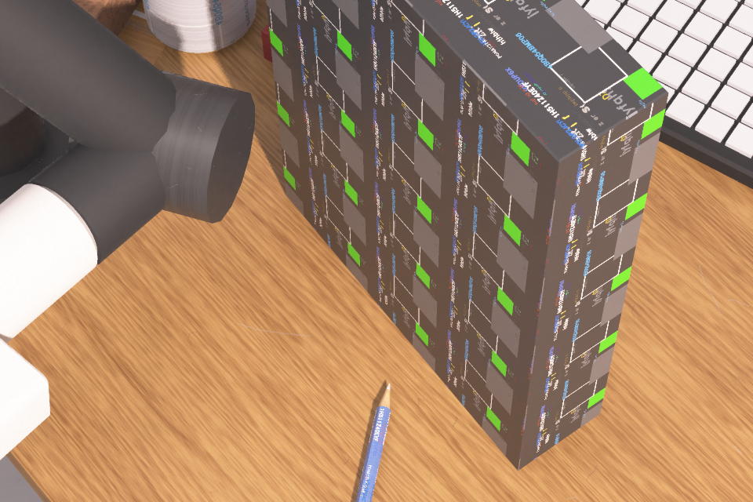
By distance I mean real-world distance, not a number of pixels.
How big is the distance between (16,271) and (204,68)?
0.875ft

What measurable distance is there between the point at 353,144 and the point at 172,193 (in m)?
0.09

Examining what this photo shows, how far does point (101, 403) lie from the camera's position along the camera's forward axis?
94.1 cm

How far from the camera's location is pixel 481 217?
2.533ft

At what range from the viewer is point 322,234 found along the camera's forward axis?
98.6 centimetres

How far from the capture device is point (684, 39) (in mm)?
1038

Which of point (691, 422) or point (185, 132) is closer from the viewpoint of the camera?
point (185, 132)

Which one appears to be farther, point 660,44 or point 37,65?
point 660,44

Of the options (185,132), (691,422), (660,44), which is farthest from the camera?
(660,44)

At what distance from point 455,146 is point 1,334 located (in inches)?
9.08

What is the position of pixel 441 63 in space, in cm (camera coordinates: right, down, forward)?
(2.6, -7.5, 72.0)

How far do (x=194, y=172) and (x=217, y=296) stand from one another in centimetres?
12.7

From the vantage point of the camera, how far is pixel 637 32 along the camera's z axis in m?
1.04

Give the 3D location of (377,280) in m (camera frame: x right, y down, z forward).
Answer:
(0.001, 0.015, 0.946)

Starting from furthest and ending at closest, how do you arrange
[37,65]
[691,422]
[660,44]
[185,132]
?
1. [660,44]
2. [691,422]
3. [185,132]
4. [37,65]

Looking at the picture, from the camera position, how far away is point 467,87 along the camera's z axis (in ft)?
2.33

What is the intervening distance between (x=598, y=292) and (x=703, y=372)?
0.549 ft

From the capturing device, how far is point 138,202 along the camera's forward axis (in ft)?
2.83

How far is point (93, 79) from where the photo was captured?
825 mm

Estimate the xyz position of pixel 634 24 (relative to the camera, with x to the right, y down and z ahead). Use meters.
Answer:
(0.150, -0.131, 1.044)

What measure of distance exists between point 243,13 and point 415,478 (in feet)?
0.98

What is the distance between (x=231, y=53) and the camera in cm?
105.8
